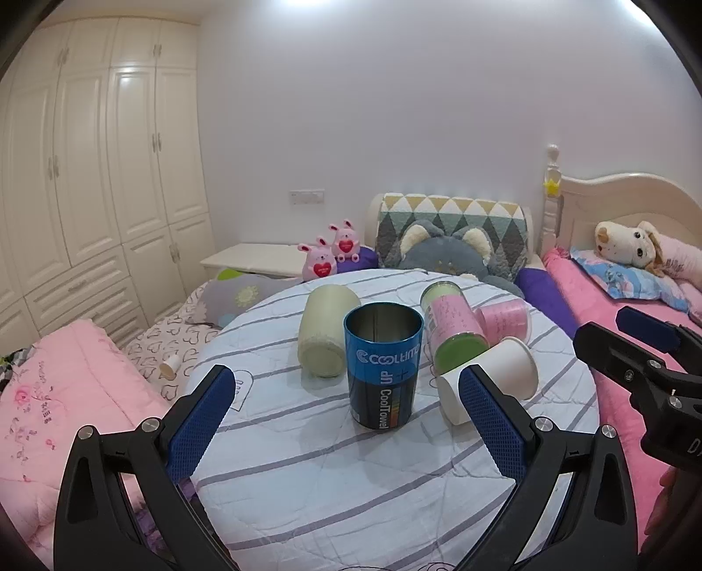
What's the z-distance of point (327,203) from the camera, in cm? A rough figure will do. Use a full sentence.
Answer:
The depth of point (327,203) is 147cm.
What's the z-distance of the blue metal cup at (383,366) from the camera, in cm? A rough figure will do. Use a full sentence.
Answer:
The depth of the blue metal cup at (383,366) is 20cm.
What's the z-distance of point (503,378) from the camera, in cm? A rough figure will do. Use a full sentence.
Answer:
The depth of point (503,378) is 21cm.
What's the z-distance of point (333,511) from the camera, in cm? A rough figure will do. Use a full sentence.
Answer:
The depth of point (333,511) is 16cm.
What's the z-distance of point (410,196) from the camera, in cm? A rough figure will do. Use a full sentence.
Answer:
The depth of point (410,196) is 120cm.
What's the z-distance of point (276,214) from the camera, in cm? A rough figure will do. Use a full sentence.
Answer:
The depth of point (276,214) is 165cm.
